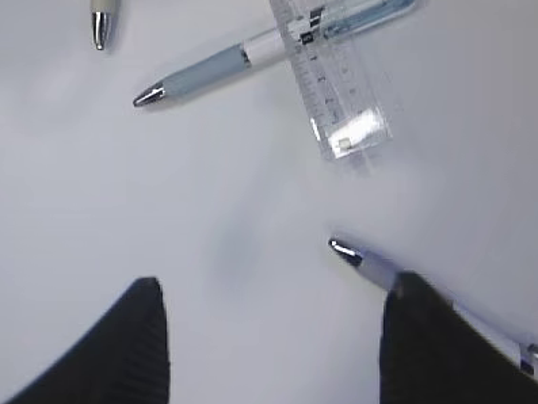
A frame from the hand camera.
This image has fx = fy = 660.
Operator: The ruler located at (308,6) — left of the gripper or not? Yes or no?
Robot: no
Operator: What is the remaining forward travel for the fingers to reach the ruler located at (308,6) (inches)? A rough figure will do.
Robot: Approximately 8 inches.
